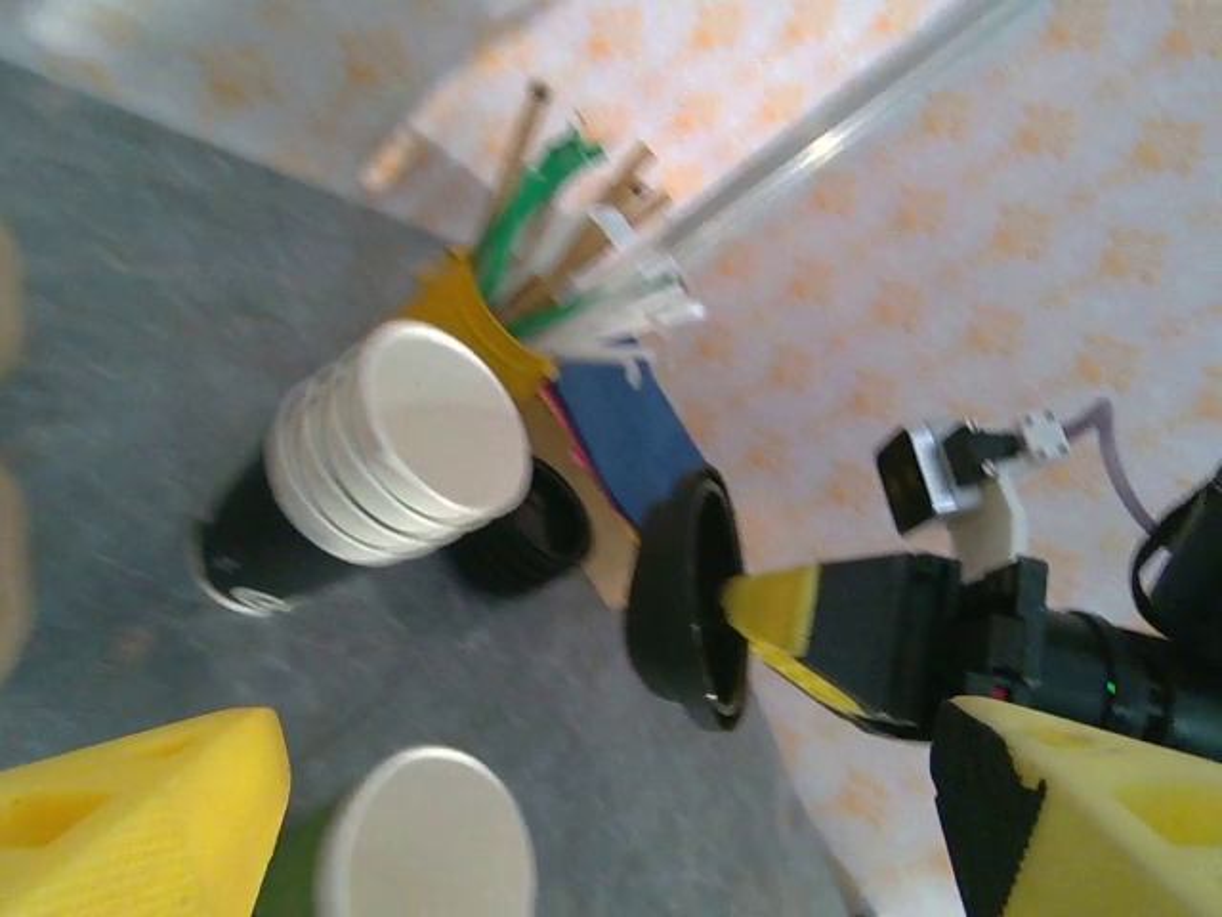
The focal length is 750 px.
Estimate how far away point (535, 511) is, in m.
0.523
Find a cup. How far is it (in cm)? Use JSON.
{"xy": [424, 837], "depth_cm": 27.5}
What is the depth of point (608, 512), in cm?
58.2
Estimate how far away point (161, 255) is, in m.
0.436
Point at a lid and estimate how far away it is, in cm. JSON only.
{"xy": [684, 597], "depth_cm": 22.0}
